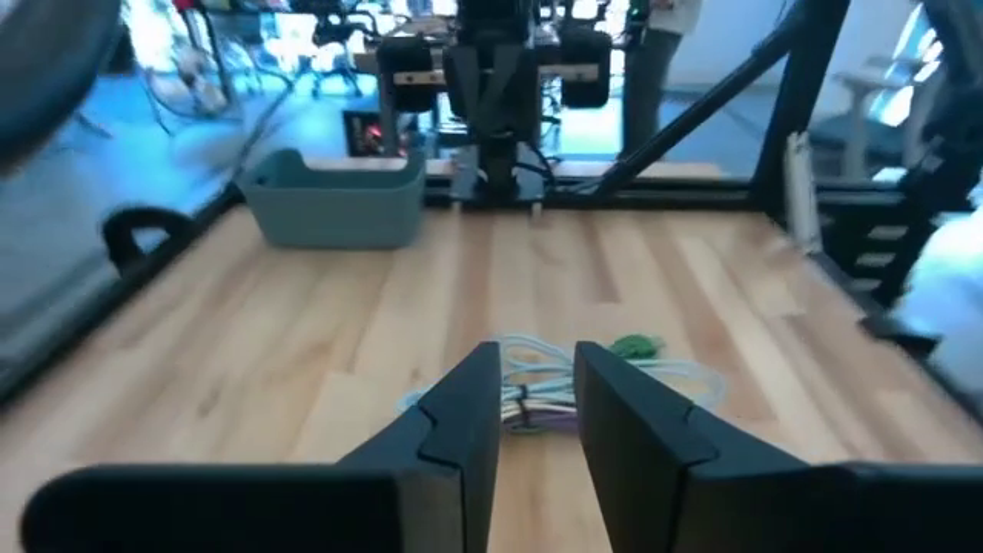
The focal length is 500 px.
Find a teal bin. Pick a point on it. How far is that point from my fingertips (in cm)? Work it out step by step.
Where the fingertips would meet: pixel (541, 368), depth: about 11.0 cm
Teal bin: pixel (335, 209), depth: about 56.4 cm
Ahead = object depth - fingertip depth = 56.4 - 11.0 = 45.4 cm
Right of the fingertips: about -19.1 cm
Down from the fingertips: about -10.1 cm
Distance = sqrt(ahead^2 + right^2 + down^2) = sqrt(45.4^2 + (-19.1)^2 + (-10.1)^2) = 50.3 cm
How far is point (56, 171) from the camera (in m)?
3.332
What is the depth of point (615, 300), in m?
0.512
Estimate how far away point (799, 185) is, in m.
0.617
